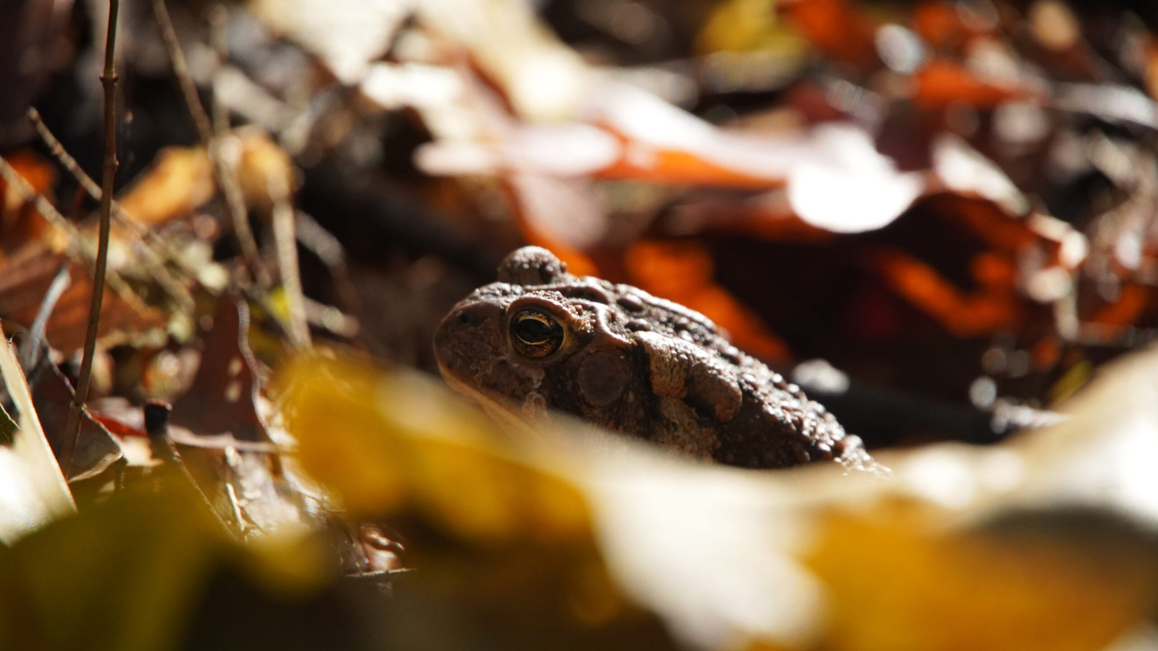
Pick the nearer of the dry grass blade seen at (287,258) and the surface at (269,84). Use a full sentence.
Depth-wise, of the dry grass blade seen at (287,258) and the surface at (269,84), the nearer is the dry grass blade seen at (287,258).
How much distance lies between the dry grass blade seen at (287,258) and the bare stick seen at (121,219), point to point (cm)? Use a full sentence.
distance from the dry grass blade seen at (287,258) to the bare stick seen at (121,219) is roughly 2.9 centimetres
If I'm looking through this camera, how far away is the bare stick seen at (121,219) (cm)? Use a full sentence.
The camera sees the bare stick seen at (121,219) at a depth of 16.9 centimetres.
